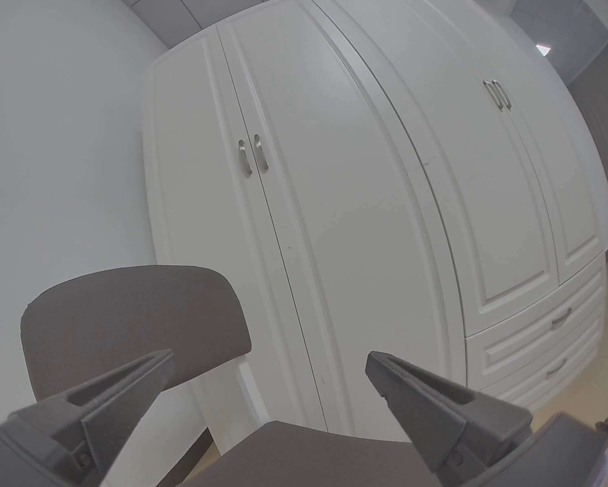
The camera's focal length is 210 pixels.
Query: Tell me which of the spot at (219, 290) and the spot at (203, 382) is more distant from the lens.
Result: the spot at (203, 382)
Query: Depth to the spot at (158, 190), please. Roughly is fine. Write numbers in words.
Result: fifty-six centimetres
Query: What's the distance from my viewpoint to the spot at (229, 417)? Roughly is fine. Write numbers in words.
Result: forty-nine centimetres
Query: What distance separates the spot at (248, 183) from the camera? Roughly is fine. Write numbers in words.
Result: fifty-three centimetres
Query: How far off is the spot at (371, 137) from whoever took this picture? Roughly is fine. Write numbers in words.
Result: fifty centimetres
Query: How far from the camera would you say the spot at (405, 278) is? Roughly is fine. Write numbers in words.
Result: forty-seven centimetres
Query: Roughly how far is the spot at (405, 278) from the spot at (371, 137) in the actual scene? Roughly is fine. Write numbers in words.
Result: thirty-five centimetres
